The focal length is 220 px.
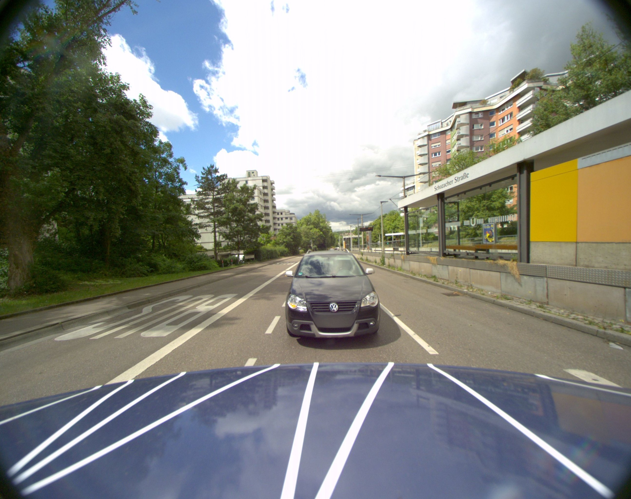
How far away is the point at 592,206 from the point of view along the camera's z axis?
3.92 meters

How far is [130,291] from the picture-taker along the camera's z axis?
8.96 meters

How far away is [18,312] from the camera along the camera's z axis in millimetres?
5729

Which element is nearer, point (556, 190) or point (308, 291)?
point (308, 291)

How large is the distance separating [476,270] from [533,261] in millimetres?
1798

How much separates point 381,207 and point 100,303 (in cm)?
1627

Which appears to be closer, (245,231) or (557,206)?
(557,206)

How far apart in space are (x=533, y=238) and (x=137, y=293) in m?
12.8

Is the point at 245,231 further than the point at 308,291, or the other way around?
the point at 245,231

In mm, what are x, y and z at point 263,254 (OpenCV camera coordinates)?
(-7050, 263, 29368)

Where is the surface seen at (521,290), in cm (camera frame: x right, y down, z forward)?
(490, 91, 532)

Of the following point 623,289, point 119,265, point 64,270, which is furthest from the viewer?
point 119,265

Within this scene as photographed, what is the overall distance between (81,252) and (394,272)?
69.6 ft

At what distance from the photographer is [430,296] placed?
724cm

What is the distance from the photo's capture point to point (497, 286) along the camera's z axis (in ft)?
19.8

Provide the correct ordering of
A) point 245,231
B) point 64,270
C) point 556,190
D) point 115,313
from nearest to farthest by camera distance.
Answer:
point 556,190
point 115,313
point 64,270
point 245,231

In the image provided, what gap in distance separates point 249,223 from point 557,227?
79.1ft

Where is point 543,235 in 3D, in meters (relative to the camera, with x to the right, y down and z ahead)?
(4.89, -0.35, 4.79)

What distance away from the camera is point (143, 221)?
15401 millimetres

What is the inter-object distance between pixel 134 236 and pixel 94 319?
13410 millimetres

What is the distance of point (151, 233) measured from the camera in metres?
16.2

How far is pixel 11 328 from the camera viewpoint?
197 inches

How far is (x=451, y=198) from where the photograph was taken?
9.40 meters
